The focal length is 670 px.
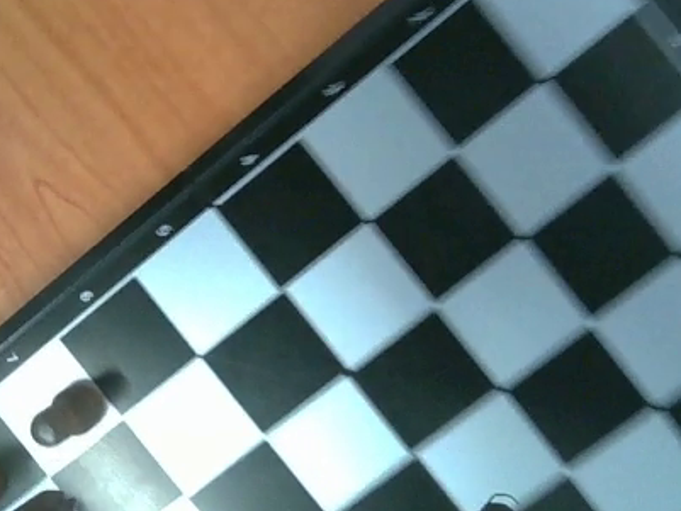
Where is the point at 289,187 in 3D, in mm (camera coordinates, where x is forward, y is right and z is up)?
(198, -15, 20)

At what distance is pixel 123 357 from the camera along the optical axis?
0.20 meters

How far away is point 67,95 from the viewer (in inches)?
8.37

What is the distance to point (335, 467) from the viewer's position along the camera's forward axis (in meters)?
0.20

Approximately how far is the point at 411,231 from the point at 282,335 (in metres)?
0.05

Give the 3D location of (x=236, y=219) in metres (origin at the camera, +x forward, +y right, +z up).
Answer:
(0.198, -0.031, 0.011)

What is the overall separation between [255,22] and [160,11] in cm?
3.1

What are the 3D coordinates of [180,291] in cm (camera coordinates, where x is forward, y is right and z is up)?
(19.8, -4.9, -1.1)

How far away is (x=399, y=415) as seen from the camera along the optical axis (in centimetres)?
20.0

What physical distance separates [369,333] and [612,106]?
94 millimetres

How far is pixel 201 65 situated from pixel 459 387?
0.13m

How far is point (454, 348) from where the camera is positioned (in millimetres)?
200

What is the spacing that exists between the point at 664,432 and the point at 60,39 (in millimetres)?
223

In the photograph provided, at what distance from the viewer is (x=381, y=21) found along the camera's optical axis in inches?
7.82

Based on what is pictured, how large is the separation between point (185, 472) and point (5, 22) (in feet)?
0.52

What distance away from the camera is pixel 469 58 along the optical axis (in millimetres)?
198

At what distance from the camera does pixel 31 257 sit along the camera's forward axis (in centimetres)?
21.4

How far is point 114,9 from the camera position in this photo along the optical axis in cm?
21.2
